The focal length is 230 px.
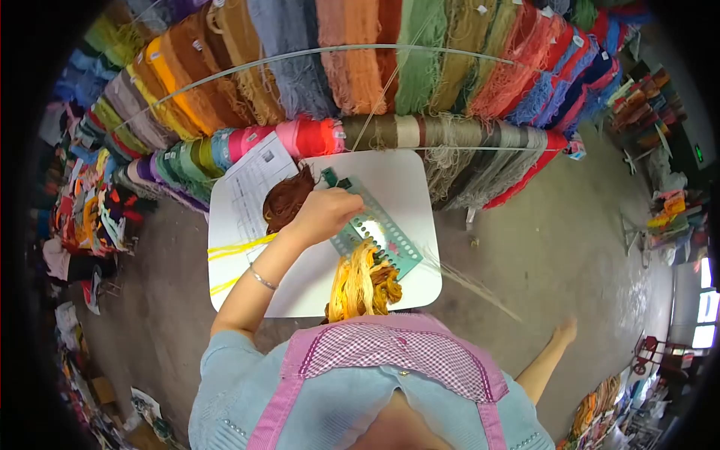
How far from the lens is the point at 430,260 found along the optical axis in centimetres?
50.8

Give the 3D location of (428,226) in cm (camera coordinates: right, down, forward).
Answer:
(12.1, -1.9, 52.1)

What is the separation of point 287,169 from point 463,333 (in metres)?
1.36

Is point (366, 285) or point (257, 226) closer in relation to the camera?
point (366, 285)

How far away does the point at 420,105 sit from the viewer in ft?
1.55

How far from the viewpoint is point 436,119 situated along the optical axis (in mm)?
493

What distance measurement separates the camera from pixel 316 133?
1.623 ft

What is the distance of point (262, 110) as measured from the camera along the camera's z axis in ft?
1.45

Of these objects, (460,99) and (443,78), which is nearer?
(443,78)

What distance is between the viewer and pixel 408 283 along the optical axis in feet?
1.63

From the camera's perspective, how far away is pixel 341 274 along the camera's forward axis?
0.49m

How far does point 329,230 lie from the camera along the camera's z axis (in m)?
0.36

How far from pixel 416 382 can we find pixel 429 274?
32.0 cm

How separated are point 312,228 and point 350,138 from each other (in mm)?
275

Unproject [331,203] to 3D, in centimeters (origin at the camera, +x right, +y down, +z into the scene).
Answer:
(-6.8, -4.9, 34.9)

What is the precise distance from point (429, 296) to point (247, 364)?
39.3cm

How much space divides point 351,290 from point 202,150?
569mm

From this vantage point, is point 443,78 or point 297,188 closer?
point 443,78

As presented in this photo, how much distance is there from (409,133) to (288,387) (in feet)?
1.74

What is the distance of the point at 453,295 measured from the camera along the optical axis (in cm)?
151.4

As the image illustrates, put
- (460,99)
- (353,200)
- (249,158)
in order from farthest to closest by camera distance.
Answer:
(249,158) → (460,99) → (353,200)

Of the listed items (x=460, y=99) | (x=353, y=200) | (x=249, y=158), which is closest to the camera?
(x=353, y=200)

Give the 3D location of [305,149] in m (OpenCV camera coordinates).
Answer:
(-0.174, -0.209, 0.521)
